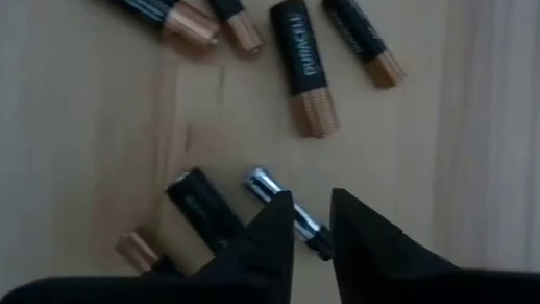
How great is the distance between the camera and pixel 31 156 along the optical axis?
110mm

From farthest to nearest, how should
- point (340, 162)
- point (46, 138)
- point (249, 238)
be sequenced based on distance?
point (340, 162) > point (46, 138) > point (249, 238)

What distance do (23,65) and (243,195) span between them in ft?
0.278

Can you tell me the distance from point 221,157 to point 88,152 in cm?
4.5

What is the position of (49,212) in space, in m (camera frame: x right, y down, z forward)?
(-0.072, 0.020, 0.111)

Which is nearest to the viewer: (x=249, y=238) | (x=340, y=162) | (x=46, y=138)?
(x=249, y=238)

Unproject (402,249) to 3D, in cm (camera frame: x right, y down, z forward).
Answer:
(2.6, 1.9, 6.7)

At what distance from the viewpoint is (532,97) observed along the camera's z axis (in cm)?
15.1

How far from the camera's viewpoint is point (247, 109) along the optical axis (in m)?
0.125

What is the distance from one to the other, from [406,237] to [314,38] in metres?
0.076

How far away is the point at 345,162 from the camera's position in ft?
0.434

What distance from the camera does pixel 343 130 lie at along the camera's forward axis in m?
0.132

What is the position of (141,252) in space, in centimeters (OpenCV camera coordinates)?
(-4.4, 3.4, 11.6)

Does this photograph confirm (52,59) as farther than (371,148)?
No

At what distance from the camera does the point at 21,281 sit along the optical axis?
11.0 cm

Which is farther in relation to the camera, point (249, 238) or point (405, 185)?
point (405, 185)

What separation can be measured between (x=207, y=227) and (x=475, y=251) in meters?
0.114

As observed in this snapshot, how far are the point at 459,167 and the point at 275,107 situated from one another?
0.083m

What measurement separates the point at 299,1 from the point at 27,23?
9.1 centimetres

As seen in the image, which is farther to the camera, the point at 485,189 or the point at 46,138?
the point at 485,189

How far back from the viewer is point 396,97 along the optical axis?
0.137 metres

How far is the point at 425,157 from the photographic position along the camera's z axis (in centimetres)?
14.0

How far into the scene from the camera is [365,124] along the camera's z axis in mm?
134
